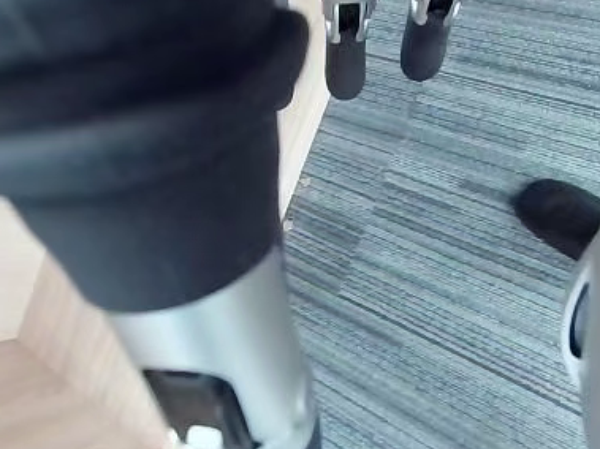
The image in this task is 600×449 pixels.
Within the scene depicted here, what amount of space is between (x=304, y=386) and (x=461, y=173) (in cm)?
56.9

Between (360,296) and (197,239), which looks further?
(360,296)

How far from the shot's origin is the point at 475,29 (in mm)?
606

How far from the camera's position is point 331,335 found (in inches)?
25.81

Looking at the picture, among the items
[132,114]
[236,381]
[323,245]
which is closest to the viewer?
[132,114]

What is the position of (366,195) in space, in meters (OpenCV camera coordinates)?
(0.088, -0.039, 0.650)

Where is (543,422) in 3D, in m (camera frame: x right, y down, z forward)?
(0.268, 0.220, 0.553)

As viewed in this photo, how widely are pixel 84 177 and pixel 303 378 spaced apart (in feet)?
0.157

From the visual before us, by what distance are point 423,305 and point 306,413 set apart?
0.555 metres

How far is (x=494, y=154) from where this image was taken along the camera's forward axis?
58.9 cm

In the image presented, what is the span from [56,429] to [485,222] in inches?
23.71

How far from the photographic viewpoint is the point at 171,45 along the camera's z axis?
4.2cm

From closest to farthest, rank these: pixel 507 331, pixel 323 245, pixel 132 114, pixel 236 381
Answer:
pixel 132 114 < pixel 236 381 < pixel 507 331 < pixel 323 245

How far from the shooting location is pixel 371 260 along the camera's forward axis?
0.641 meters

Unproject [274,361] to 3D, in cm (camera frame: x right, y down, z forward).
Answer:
(-0.4, 2.0, 6.9)

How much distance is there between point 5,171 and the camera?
0.146 feet

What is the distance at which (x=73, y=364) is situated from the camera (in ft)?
2.368

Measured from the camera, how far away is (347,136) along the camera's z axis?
666 millimetres

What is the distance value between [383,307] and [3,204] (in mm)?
555

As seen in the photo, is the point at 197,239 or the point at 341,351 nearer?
the point at 197,239

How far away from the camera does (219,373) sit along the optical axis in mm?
63

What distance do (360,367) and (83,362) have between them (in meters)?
0.415

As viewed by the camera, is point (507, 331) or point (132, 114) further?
point (507, 331)
